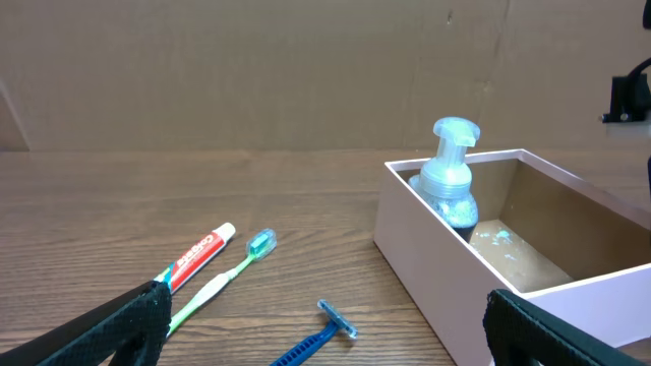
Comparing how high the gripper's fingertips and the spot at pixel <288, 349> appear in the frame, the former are higher.
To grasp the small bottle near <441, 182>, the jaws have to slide right.
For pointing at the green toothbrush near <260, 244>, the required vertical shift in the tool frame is down.
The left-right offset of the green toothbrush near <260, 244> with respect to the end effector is 7.0cm to the left.
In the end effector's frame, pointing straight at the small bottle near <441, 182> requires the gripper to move down.
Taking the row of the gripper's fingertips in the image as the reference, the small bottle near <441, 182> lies above it.
